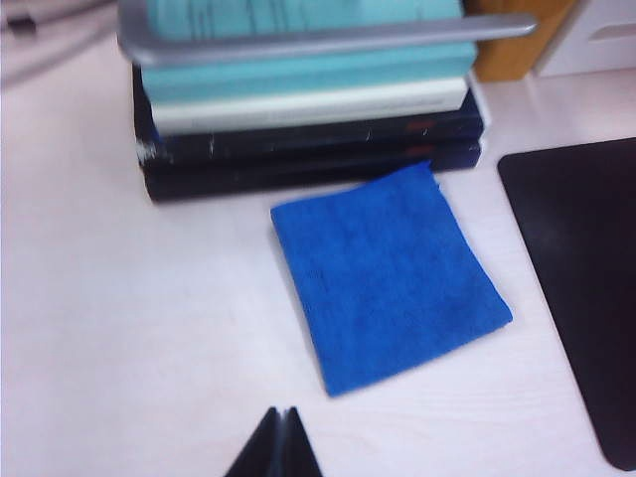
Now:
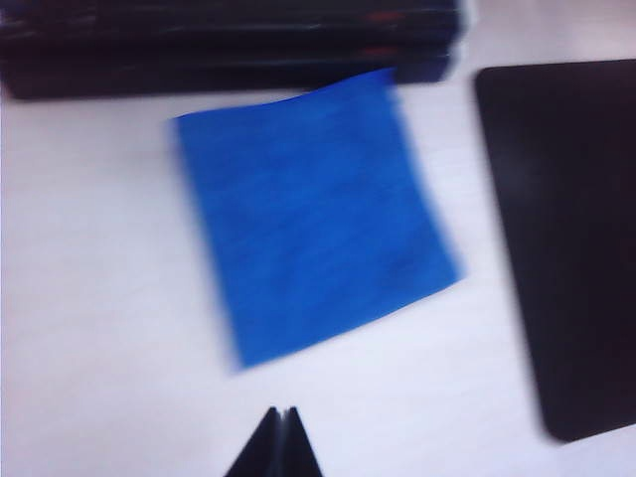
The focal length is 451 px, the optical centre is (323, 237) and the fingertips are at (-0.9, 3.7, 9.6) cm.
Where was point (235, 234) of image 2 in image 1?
[321, 289]
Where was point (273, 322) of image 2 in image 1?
[355, 357]
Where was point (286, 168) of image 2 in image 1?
[357, 238]
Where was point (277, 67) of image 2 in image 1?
[347, 166]
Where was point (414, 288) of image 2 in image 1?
[469, 329]
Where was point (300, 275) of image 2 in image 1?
[374, 320]
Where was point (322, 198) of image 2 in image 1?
[386, 260]
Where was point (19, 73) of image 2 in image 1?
[159, 183]
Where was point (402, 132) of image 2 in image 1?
[445, 207]
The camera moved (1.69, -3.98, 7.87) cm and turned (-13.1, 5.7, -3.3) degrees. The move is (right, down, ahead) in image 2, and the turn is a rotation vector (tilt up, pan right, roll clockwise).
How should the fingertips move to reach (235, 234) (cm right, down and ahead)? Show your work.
Match in image 1: (321, 289)
Lens distortion: small
Without the rotation = (321, 289) rotated by (13.1, -5.7, 3.3) degrees = (276, 184)
Parallax in y = 184 - 234 = -50 px
Pixels from centre = 184 - 237 = -53 px
Depth = (focal length * move down - pixels from centre * move ahead) / parallax = (451 * (-3.98) - (-53) * 7.87) / (-50) = (-1794.98 - (-417.11)) / (-50) = -1377.87 / (-50) = 27.6 cm
Right of the camera = (x - centre x) * depth / focal length = (235 - 323) * 27.6 / 451 = -5.4 cm
Down from the camera = (y - centre y) * depth / focal length = (234 - 237) * 27.6 / 451 = -0.2 cm
Offset = (right, down, depth) - fingertips = (-5.4, -0.2, 27.6) - (-0.9, 3.7, 9.6) = (-4.5, -3.9, 18.0) cm
Would the fingertips close on that exact spot? no
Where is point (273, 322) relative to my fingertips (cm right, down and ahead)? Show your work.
Match in image 1: (355, 357)
Lens distortion: small
Without the rotation = (355, 357) rotated by (13.1, -5.7, 3.3) degrees = (306, 251)
Parallax in y = 251 - 322 = -71 px
Pixels from centre = 251 - 237 = 14 px
Depth = (focal length * move down - pixels from centre * move ahead) / parallax = (451 * (-3.98) - 14 * 7.87) / (-71) = (-1794.98 - 110.18) / (-71) = -1905.16 / (-71) = 26.8 cm
Right of the camera = (x - centre x) * depth / focal length = (273 - 323) * 26.8 / 451 = -3.0 cm
Down from the camera = (y - centre y) * depth / focal length = (322 - 237) * 26.8 / 451 = 5.1 cm
Offset = (right, down, depth) - fingertips = (-3.0, 5.1, 26.8) - (-0.9, 3.7, 9.6) = (-2.1, 1.4, 17.2) cm
Would the fingertips close on that exact spot? no
